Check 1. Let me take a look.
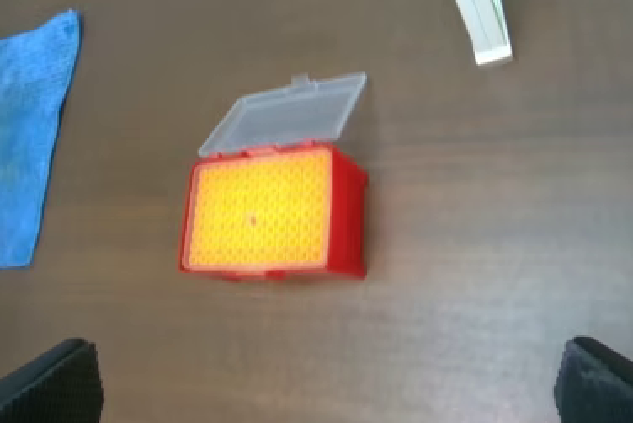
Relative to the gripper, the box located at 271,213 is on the left.
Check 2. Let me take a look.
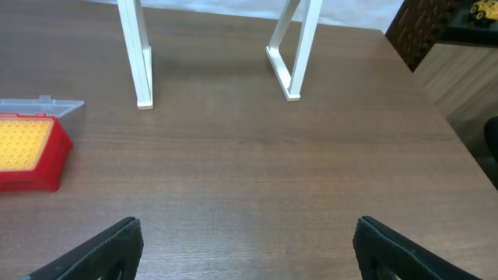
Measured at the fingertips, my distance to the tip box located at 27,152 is 13.3 inches.
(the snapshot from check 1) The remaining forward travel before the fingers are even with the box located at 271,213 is 9.5 inches.
